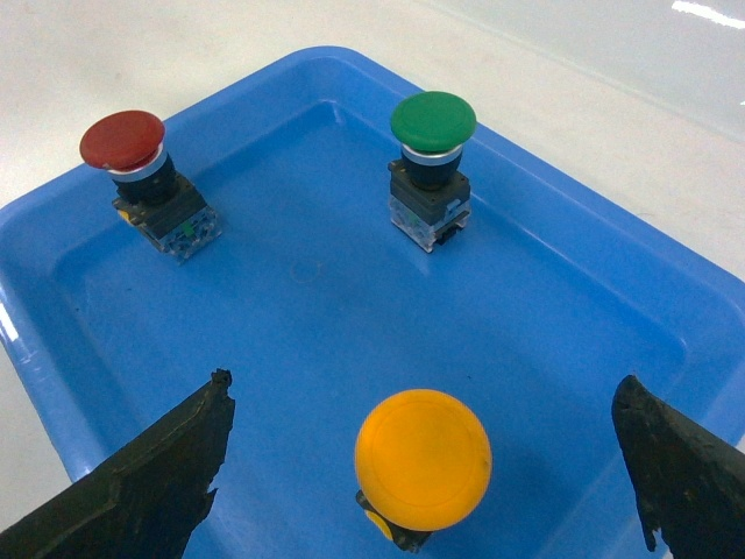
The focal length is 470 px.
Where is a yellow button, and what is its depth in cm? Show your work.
Location: (423, 459)
Endpoints: (381, 403), (459, 522)
Span in pixels = sqrt((459 - 381)**2 + (522 - 403)**2) = 142 px
Actual span ~ 3.7 cm
Depth = focal length * actual span / span in pixels = 470 * 3.7 / 142 = 12.2 cm
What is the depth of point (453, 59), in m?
0.361
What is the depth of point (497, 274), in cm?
24.5
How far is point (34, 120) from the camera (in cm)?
35.2
